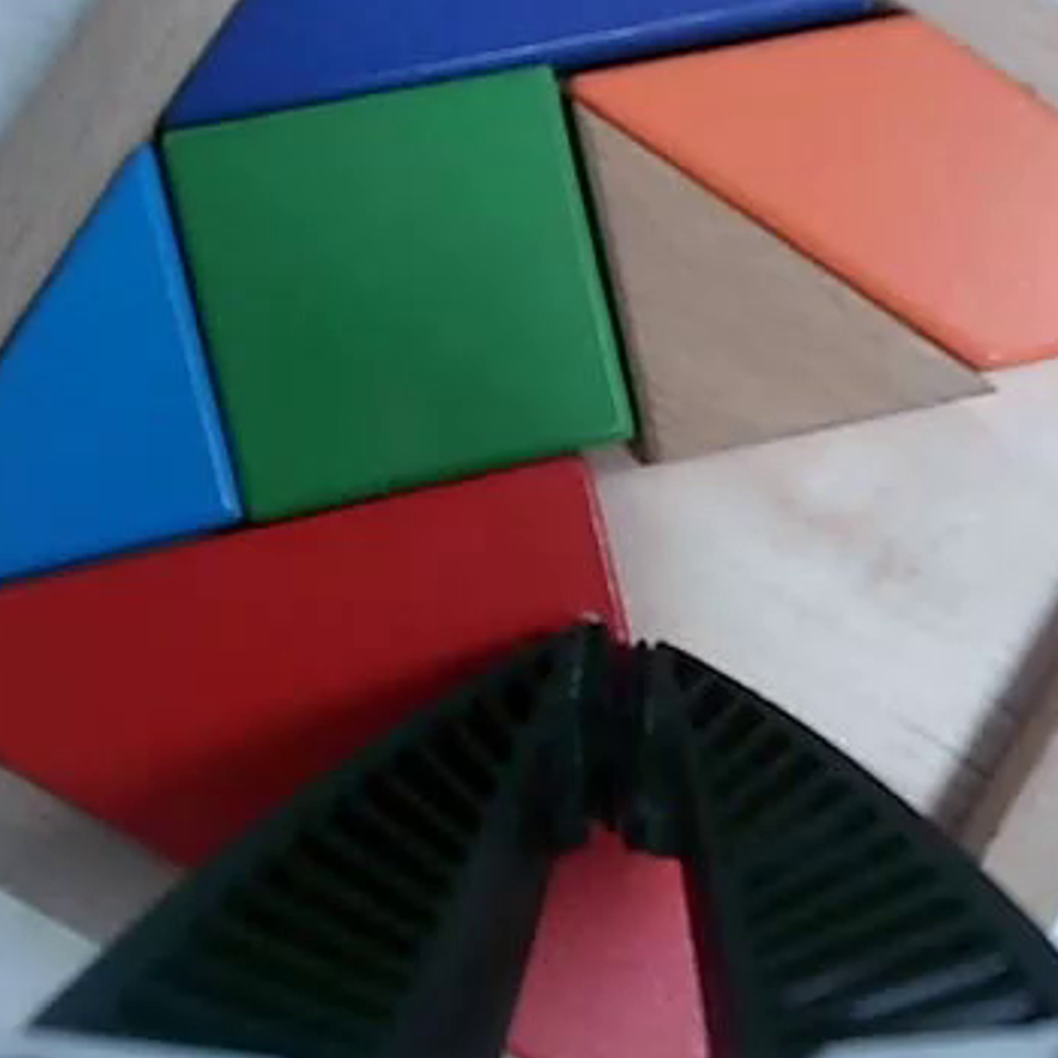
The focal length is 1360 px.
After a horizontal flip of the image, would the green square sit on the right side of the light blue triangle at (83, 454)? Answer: no
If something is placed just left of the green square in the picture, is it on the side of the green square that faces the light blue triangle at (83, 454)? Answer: yes
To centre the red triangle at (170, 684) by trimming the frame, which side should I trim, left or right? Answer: right
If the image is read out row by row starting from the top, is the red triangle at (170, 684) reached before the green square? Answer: no
